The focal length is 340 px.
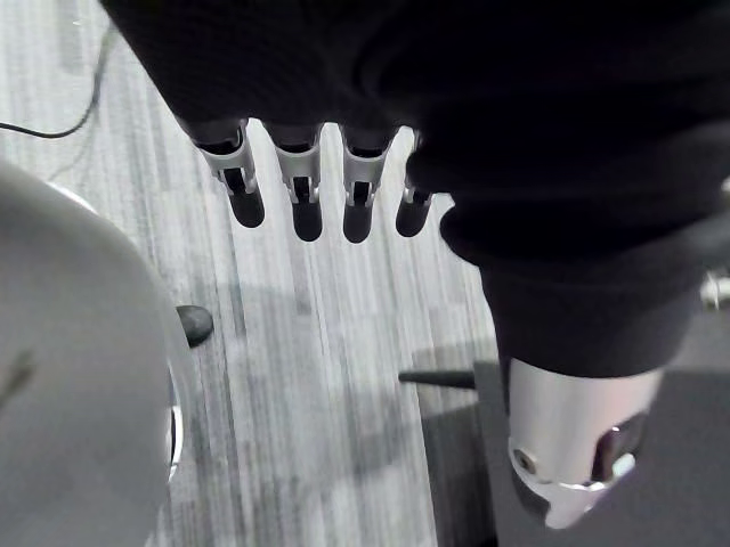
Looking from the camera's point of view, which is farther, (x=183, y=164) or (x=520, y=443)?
(x=183, y=164)

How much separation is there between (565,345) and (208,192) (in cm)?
64.7

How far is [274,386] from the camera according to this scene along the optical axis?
2.022ft

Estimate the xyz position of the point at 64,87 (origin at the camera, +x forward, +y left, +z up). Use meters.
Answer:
(0.522, 0.475, 0.300)

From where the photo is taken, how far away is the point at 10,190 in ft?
0.521

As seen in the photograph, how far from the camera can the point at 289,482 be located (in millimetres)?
611

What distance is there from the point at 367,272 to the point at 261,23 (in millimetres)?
680

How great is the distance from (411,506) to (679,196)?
830 millimetres

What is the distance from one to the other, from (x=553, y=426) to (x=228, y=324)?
589 millimetres

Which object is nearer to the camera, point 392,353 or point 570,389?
point 570,389

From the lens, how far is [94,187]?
1.735ft

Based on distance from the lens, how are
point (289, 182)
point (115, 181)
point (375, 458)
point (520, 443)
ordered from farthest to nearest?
point (375, 458)
point (115, 181)
point (289, 182)
point (520, 443)

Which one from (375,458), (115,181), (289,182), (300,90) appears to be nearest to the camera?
(300,90)

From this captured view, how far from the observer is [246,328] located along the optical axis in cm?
60.6

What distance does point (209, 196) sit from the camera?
600mm

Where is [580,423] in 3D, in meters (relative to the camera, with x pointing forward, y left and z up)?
(0.079, -0.047, -0.032)

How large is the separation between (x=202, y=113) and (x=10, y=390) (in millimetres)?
153

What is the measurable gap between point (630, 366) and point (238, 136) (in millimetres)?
123

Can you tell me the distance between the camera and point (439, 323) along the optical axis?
80.5 centimetres

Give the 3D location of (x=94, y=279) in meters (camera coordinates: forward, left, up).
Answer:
(0.184, 0.149, 0.002)

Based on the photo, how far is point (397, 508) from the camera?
70.8 cm

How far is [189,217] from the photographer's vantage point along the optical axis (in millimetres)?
584

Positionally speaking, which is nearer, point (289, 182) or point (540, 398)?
point (540, 398)
